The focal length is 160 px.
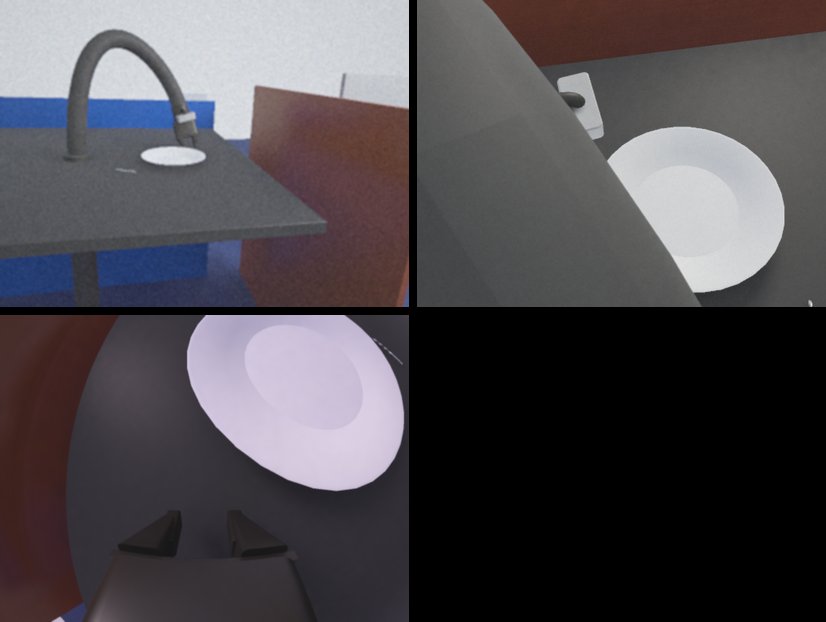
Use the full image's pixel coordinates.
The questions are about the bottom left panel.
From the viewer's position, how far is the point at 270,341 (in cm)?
11.4

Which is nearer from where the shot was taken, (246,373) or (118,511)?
(246,373)

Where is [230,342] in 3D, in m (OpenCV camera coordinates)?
(0.024, -0.115, 0.117)

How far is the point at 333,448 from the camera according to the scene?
0.311 ft

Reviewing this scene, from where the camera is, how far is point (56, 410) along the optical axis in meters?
0.28

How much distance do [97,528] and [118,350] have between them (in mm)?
229

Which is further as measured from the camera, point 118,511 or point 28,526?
point 28,526

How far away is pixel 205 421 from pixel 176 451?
34mm

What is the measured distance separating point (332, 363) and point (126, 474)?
22.8cm

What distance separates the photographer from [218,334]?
0.374ft

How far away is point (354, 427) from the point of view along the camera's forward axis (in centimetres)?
9.3

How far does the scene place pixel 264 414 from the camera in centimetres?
11.0

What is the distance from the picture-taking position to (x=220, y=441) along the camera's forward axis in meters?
0.12

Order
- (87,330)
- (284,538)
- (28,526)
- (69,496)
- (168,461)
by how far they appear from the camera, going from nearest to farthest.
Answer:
(284,538)
(168,461)
(69,496)
(28,526)
(87,330)

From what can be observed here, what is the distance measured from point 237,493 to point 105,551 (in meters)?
0.16

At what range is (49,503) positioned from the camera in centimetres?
28.8

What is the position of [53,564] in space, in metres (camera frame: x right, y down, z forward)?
(-0.433, 0.275, 0.269)
